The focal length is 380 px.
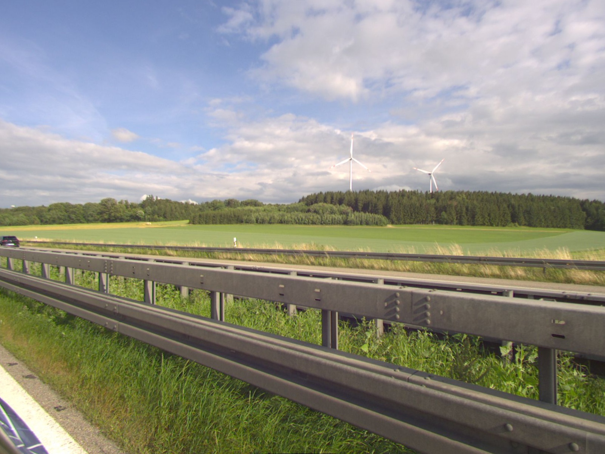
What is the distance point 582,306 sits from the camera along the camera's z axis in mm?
8463

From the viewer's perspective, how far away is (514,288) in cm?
1095

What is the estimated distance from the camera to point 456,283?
12249 mm

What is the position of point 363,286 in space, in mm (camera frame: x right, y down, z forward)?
(1890, 1808, 11725)

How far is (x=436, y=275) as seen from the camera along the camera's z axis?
15.3 m

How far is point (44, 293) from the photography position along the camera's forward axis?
5.87 m

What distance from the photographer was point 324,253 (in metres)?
19.5

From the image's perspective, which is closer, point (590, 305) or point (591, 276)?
point (590, 305)

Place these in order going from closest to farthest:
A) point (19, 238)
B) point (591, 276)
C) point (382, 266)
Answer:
point (591, 276) < point (382, 266) < point (19, 238)

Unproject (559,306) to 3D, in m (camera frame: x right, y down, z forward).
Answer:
(5.75, 1.72, 8.43)

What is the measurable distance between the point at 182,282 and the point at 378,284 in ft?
23.0

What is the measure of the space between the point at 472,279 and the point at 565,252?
3312 millimetres

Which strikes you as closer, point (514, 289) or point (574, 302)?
point (574, 302)

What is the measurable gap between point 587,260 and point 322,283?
28.7ft

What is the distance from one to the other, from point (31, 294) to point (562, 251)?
1579cm

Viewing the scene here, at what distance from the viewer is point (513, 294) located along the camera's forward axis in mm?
10044

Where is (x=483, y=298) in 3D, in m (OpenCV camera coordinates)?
(4.60, 1.77, 9.59)

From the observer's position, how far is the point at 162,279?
1475cm

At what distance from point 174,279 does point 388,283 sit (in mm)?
7996

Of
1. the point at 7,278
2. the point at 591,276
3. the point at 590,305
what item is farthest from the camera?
the point at 591,276

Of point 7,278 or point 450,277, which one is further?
point 450,277

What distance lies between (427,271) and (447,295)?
607 cm

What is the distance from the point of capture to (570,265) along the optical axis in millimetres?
12737
